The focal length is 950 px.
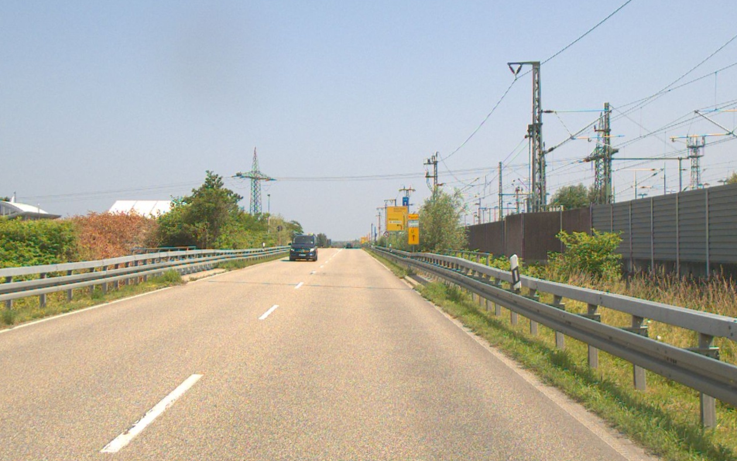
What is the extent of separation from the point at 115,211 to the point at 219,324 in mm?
47670

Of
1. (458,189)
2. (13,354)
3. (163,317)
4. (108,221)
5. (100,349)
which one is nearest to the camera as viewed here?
(13,354)

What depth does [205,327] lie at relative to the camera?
16.9m

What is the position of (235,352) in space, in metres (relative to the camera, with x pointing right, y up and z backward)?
(-1.87, -1.63, -13.28)

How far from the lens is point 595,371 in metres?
11.1

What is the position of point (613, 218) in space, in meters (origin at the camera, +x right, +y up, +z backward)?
(9.53, 0.46, -36.80)

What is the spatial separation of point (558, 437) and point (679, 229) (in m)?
23.2

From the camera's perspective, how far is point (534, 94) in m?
50.0

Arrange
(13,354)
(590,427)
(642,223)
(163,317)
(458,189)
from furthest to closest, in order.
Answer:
1. (458,189)
2. (642,223)
3. (163,317)
4. (13,354)
5. (590,427)

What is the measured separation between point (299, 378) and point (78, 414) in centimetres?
300

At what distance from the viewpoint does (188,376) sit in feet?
35.5

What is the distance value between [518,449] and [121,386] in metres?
4.67

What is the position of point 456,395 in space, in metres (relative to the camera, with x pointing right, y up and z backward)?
(0.91, -1.63, -9.76)

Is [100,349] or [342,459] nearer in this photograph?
[342,459]

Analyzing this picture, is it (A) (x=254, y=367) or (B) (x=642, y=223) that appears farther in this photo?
(B) (x=642, y=223)

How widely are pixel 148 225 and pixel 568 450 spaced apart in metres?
56.3

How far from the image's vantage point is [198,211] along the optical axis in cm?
5238

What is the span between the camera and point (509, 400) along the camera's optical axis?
30.7 feet

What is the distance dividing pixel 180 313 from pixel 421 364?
903cm

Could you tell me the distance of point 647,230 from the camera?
3257cm

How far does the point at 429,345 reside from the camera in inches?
564

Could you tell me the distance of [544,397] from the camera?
31.3 feet
